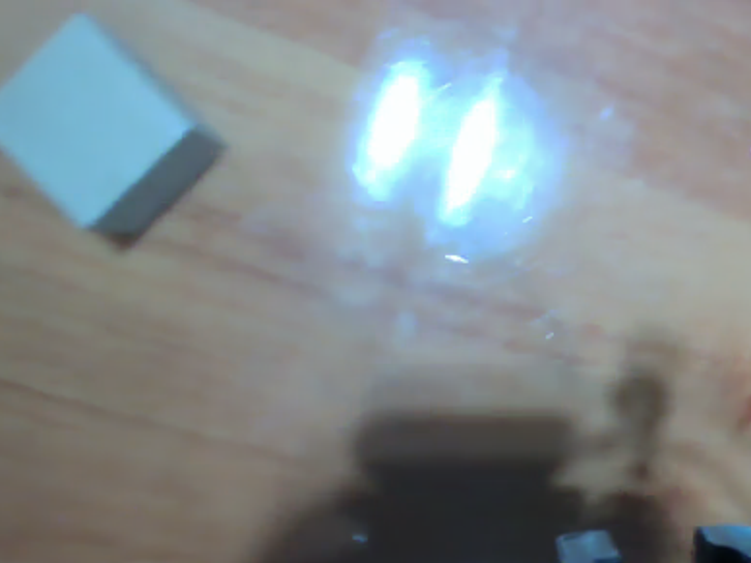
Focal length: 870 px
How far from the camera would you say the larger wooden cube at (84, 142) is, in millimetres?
I'd say 339 millimetres.
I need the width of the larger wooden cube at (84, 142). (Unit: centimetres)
I'd put it at 8.0 centimetres.
